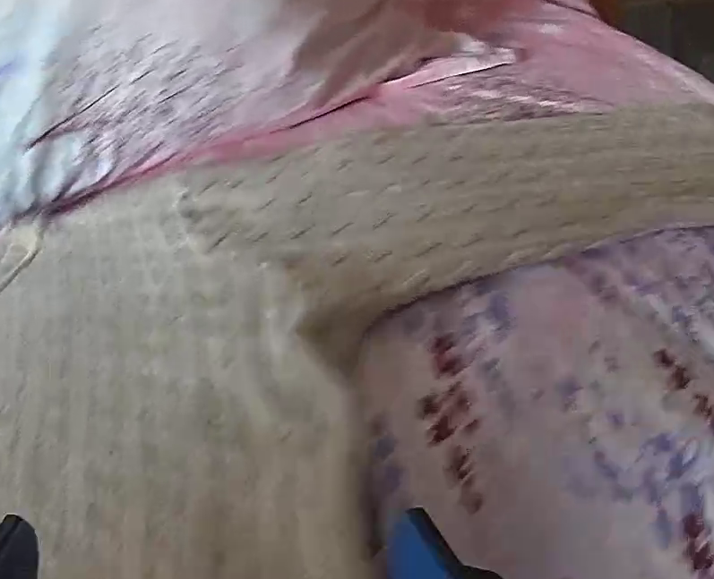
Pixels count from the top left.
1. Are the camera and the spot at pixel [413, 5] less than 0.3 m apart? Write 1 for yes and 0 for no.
0
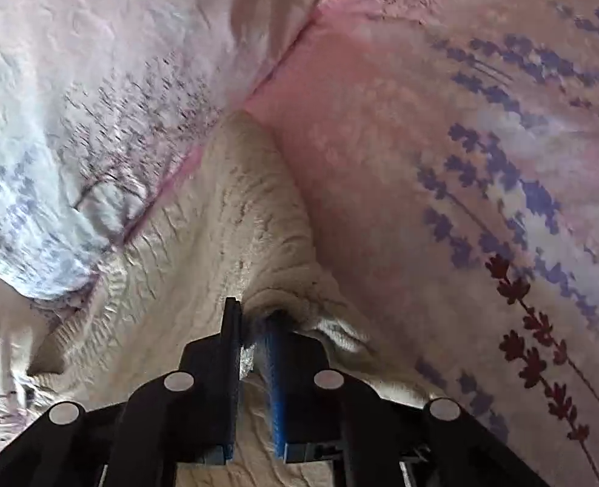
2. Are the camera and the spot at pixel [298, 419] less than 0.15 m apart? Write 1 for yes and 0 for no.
1
